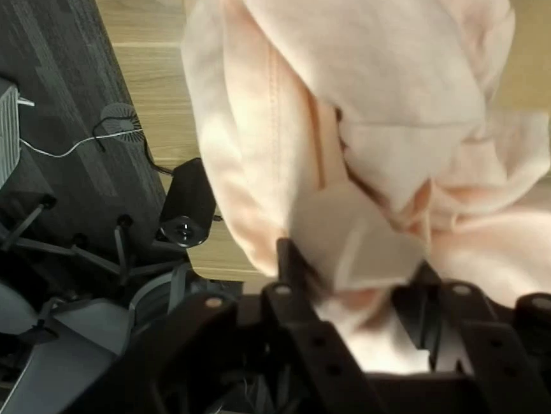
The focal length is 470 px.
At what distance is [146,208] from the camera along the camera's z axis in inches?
93.47

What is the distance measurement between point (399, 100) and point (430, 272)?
0.056m

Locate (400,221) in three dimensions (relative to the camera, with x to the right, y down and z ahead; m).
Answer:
(0.045, 0.005, 0.172)

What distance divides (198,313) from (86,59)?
1.848 metres

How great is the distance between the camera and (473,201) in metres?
0.177

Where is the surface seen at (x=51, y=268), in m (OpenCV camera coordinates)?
(-1.430, 0.390, 2.934)

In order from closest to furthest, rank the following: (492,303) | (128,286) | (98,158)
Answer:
(492,303), (98,158), (128,286)

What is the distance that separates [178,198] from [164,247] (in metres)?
1.649

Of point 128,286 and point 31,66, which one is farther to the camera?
point 128,286

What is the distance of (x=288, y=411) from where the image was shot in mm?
88

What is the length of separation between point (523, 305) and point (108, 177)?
228.7 centimetres

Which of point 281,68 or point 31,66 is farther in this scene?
point 31,66

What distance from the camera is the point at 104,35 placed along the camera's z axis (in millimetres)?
1637

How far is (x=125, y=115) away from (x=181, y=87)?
3.678 ft

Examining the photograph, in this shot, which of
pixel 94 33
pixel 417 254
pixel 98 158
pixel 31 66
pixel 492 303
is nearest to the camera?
pixel 492 303

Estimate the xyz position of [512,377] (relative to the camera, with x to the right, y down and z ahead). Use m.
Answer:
(0.044, 0.032, 0.088)

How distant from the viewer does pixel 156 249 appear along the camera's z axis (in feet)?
8.651

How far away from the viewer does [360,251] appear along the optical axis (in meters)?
0.149

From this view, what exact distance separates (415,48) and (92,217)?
8.443 feet

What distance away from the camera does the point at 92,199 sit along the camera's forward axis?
2.393m

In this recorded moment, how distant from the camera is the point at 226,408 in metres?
2.676

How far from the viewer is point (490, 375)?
0.293 ft
